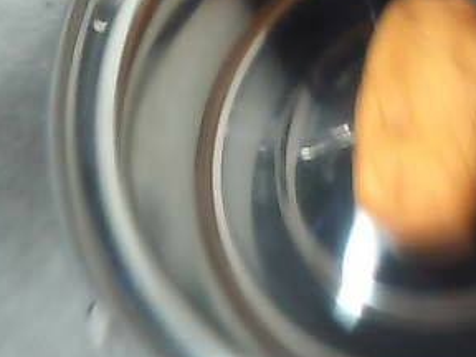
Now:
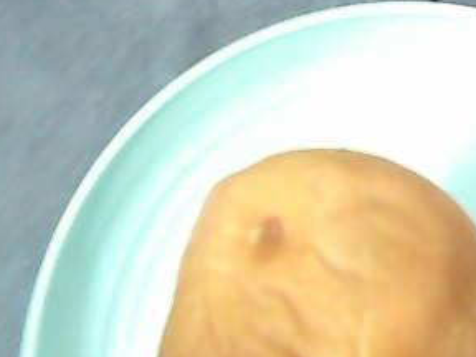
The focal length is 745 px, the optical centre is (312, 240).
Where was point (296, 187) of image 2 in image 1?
moved
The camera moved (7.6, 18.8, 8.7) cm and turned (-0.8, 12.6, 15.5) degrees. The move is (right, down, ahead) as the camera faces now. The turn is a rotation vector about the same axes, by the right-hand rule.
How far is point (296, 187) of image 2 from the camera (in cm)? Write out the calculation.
In image 1: it moved, so can't triangulate
Estimated depth ≈ 8.9 cm
